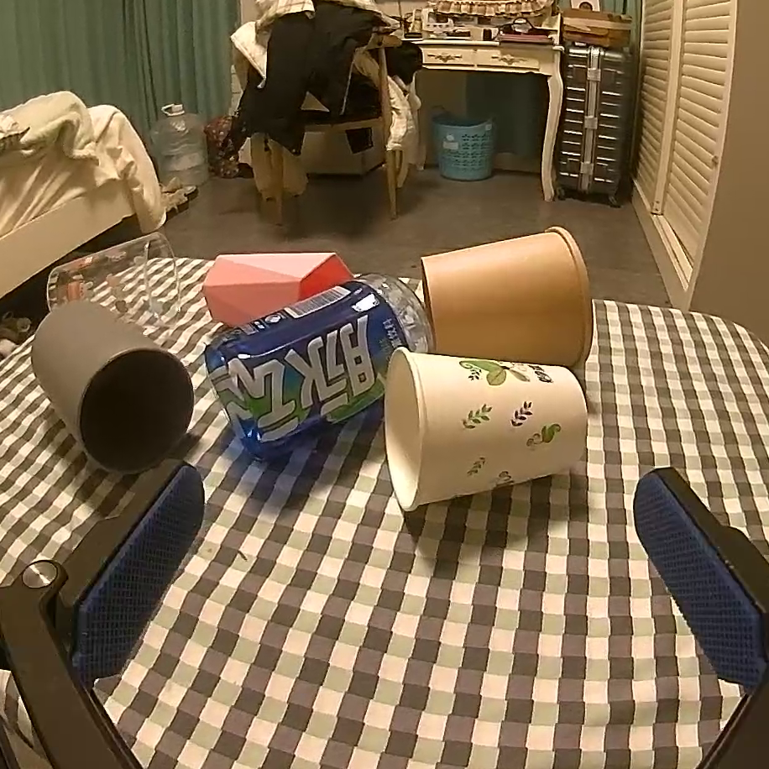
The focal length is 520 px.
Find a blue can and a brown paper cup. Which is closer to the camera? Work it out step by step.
Blue can: pixel (302, 368), depth ≈ 23.1 cm
Brown paper cup: pixel (512, 300), depth ≈ 27.6 cm
Comparison: 23.1 < 27.6
Closer: blue can
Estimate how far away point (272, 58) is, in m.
1.446
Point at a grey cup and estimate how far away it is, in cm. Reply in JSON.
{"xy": [120, 391], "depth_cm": 26.3}
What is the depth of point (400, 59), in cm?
177.7
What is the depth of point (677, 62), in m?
1.509
